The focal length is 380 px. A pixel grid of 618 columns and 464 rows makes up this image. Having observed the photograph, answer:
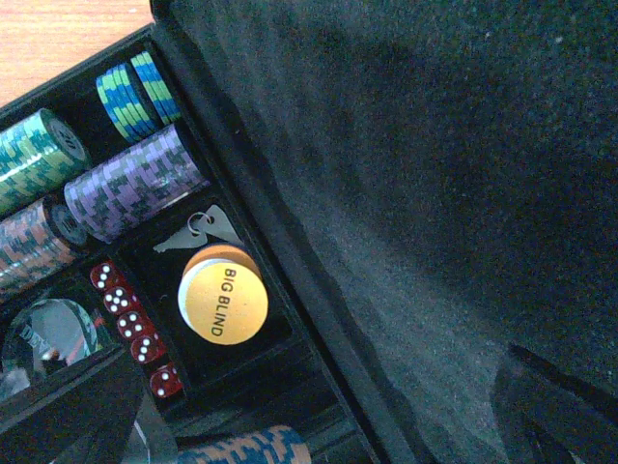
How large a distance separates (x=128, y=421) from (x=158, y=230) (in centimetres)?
15.2

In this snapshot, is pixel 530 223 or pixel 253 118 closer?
pixel 530 223

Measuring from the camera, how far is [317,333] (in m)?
0.206

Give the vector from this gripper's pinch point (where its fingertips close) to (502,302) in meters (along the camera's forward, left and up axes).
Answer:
(0.012, -0.054, 0.014)

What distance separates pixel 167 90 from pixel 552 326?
0.201 meters

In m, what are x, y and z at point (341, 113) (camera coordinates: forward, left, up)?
(0.127, -0.011, 0.039)

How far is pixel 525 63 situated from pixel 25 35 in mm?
301

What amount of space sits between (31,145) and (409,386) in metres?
0.234

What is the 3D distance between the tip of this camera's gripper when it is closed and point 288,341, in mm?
126

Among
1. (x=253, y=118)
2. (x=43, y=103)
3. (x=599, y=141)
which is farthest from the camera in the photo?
(x=43, y=103)

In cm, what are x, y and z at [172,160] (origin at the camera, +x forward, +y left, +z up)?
(19.8, 7.2, 3.7)

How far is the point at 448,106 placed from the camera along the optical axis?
3.54 inches

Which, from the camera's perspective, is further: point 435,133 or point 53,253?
point 53,253

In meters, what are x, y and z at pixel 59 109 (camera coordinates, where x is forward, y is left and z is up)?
(0.223, 0.149, 0.073)

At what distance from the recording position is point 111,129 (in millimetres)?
238

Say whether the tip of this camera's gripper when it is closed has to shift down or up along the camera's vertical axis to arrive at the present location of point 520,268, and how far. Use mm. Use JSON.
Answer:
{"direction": "up", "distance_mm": 24}

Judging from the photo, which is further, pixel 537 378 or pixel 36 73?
pixel 36 73

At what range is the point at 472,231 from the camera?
0.341 ft

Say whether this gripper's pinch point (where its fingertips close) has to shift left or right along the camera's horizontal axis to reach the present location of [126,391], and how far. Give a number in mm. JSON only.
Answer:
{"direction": "left", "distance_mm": 44}

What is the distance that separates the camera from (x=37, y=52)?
0.803 feet

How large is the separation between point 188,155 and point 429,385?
164 mm

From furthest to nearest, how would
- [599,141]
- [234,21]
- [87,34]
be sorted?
[87,34] > [234,21] > [599,141]

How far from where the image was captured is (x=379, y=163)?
12.2 cm

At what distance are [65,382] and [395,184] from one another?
0.099m

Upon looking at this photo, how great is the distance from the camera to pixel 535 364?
0.078 m

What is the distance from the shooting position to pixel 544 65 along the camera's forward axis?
0.224 feet

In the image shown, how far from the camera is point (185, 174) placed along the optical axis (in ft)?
0.661
